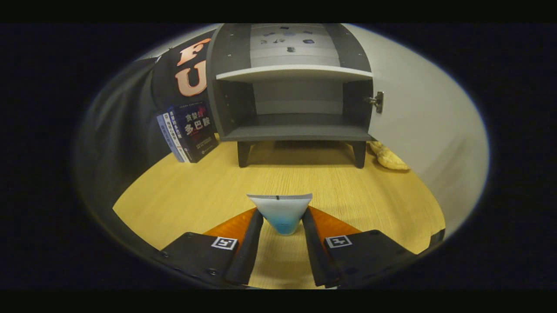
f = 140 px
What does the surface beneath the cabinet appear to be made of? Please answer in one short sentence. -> The surface appears to be made of light-coloured wood or a wood-effect laminate.
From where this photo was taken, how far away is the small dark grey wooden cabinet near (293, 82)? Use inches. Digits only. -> 16.2
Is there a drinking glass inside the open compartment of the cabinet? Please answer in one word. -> No
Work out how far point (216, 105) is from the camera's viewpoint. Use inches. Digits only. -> 9.9
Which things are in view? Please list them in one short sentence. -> In view are a dark grey cabinet, a dark box-like item with printed characters, a yellowish object by the cabinet, a white-and-blue item and the gripper fingers holding it.
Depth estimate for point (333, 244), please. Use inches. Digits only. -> 2.7
